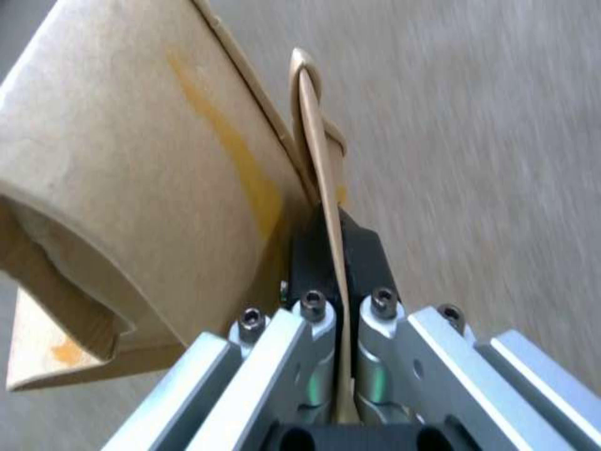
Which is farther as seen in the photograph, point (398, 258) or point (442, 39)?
point (442, 39)

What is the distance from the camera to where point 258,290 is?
0.127m

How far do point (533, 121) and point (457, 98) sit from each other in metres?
0.069

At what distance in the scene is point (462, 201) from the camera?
11.00 inches

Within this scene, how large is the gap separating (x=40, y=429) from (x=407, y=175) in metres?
0.548

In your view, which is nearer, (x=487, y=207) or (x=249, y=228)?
(x=249, y=228)

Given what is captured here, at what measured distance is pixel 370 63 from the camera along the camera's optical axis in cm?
37.6

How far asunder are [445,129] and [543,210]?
4.02 inches

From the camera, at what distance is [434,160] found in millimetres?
303

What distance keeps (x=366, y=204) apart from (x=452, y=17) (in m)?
0.195

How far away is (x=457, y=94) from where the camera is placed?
31.4 cm

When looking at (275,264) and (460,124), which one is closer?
(275,264)

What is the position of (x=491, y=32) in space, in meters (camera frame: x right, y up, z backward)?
(0.201, 0.154, -0.320)

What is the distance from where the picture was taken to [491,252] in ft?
0.838

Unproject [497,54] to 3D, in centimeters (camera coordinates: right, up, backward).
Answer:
(20.0, 13.2, -30.9)

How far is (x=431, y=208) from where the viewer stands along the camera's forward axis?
0.949 ft

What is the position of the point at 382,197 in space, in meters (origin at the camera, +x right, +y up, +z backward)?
(0.083, 0.022, -0.313)

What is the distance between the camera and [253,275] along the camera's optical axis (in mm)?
124

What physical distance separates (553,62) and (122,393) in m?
0.545

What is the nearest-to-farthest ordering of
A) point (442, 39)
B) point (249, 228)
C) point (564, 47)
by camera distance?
point (249, 228)
point (564, 47)
point (442, 39)

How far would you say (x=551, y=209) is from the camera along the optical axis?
247mm

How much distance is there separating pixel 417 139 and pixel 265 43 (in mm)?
284

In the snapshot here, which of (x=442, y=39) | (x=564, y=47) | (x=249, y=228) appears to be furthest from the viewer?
(x=442, y=39)
